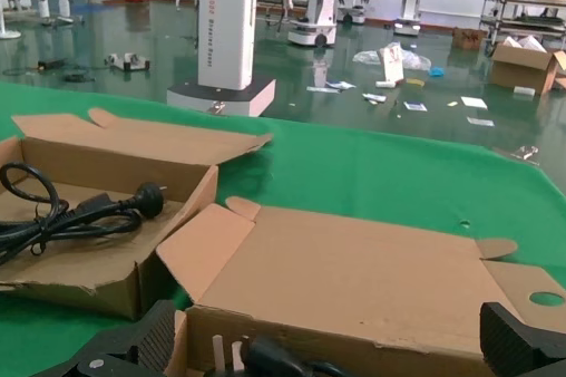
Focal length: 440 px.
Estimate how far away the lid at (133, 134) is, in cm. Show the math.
Real size ≈ 31.1 cm
Edges: (13, 117), (249, 152)
Apparent size = √((249 − 13)² + (152 − 117)²) = 239 px
Depth = focal length × real size ÷ apparent size = 440 × 31.1 ÷ 239 = 57.3 cm
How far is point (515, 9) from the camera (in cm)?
587.3
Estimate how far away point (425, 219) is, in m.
0.52
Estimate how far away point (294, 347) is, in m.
0.29
